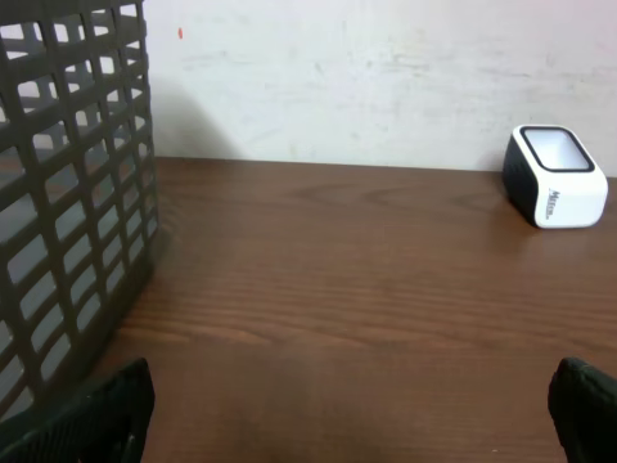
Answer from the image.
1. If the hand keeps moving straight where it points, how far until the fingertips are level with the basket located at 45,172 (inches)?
4.8 inches
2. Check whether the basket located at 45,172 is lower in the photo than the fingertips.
No
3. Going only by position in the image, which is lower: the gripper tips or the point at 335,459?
The point at 335,459
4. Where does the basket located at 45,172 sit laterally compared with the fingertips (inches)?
Left: 5.8 inches
